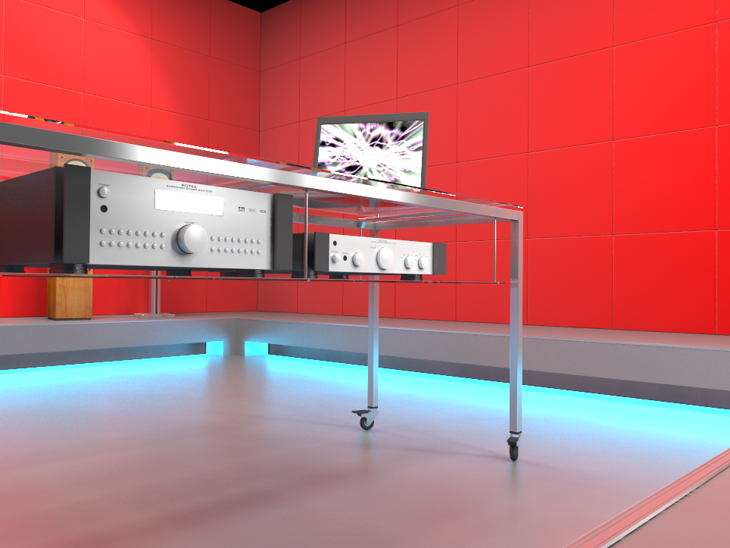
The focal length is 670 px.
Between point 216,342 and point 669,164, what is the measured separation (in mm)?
2906

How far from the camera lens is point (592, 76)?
366 centimetres

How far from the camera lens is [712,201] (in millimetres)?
3237

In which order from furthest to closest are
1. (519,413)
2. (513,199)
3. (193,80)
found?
(193,80) > (513,199) > (519,413)

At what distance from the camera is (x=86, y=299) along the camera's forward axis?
3.97 m

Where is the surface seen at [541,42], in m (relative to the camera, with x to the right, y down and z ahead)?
(1.01, -1.33, 3.87)

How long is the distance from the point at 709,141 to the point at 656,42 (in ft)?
1.96

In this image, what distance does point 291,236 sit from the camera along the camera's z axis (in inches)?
49.9

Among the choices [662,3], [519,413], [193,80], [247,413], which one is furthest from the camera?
[193,80]

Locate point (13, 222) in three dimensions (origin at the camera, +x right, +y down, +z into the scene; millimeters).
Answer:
(-571, -84, 1086)

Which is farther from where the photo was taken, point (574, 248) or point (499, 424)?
point (574, 248)

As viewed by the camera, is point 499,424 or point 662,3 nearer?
point 499,424

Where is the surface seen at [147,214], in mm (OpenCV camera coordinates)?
(-346, -94, 1065)

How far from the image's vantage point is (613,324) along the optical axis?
3.55m

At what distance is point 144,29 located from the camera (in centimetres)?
484

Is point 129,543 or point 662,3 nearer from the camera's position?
point 129,543

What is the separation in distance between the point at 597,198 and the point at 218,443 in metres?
2.53

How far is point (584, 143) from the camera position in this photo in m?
3.68

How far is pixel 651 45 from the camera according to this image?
344 cm

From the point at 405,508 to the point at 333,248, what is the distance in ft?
1.86

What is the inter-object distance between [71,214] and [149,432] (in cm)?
131

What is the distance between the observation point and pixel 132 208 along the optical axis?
3.43 ft

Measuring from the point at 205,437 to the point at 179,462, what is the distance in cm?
29
